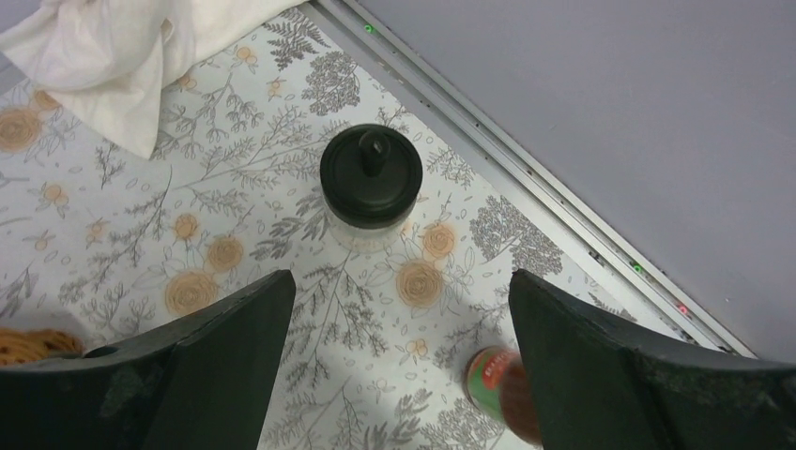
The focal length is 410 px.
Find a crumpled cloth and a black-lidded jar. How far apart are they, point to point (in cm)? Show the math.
Crumpled cloth: pixel (113, 47), depth ~ 28.2 cm
Black-lidded jar: pixel (370, 183), depth ~ 23.8 cm
Difference in the image plane ~ 21.1 cm
Depth difference = 28.2 - 23.8 = 4.4 cm
Distance = sqrt(difference in the image plane**2 + depth difference**2) = sqrt(21.1**2 + 4.4**2) = 21.6 cm
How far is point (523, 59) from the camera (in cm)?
34.5
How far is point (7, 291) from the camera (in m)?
0.303
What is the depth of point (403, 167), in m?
0.242
